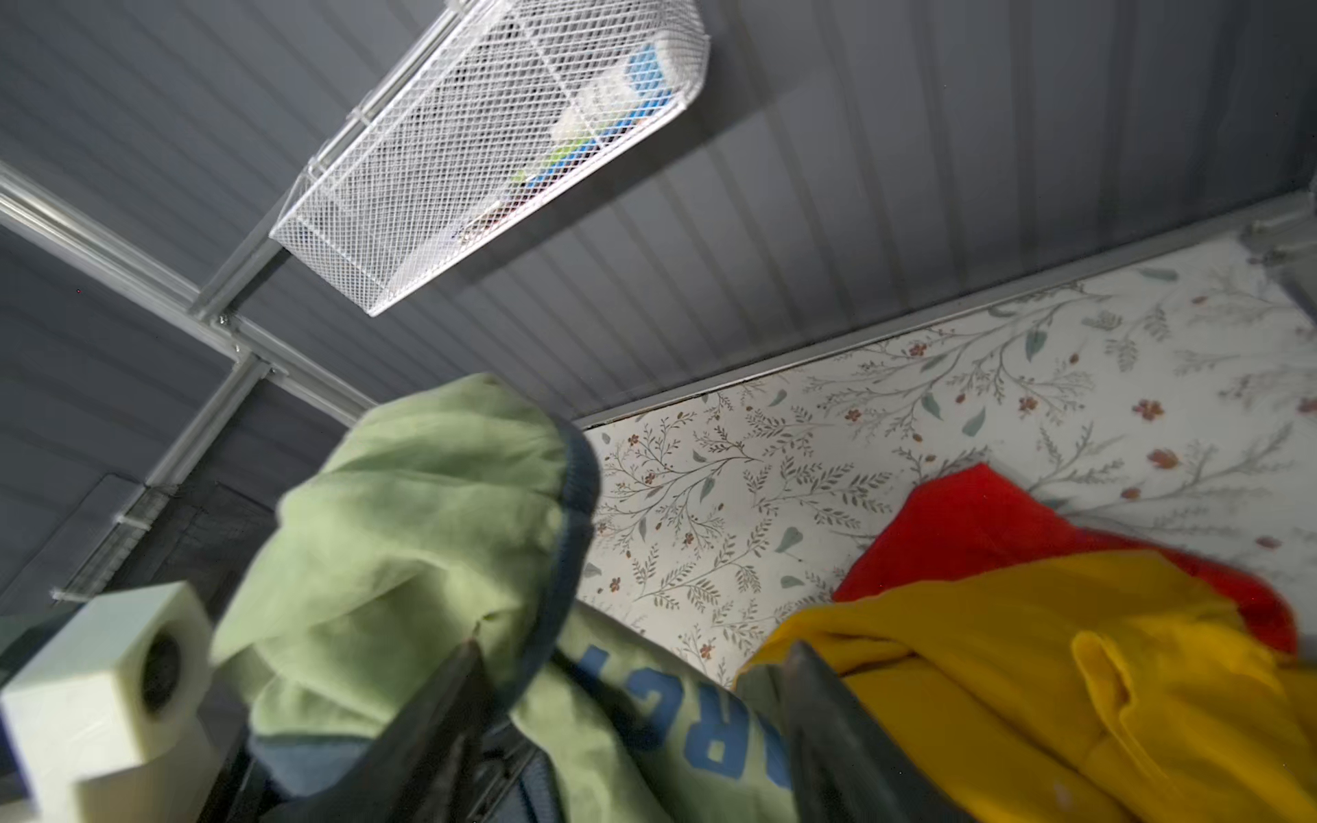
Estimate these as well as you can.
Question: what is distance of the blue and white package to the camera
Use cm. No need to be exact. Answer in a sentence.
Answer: The camera is 30 centimeters from the blue and white package.

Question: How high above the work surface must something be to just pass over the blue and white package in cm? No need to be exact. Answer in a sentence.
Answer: It reaches 37 centimeters.

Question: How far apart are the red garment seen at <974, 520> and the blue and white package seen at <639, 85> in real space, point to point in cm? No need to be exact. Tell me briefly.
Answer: 39 centimeters

